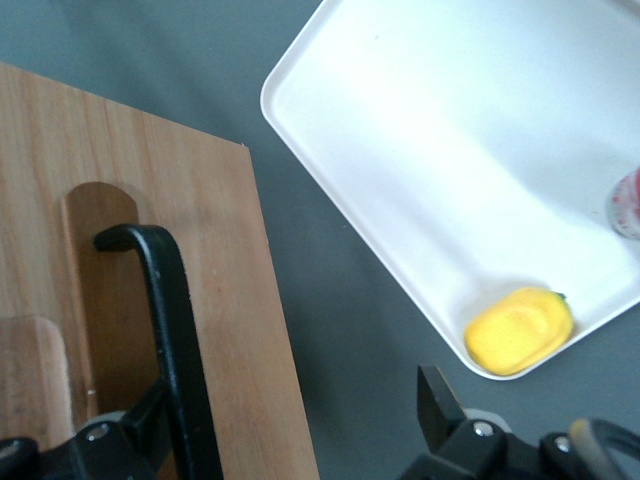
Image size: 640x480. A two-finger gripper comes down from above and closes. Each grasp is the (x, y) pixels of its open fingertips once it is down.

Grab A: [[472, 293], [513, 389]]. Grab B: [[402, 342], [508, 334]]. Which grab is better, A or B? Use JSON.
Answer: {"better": "A", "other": "finger_hits_object"}

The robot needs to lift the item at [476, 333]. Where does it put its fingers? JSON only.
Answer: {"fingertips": [[483, 292], [555, 364]]}

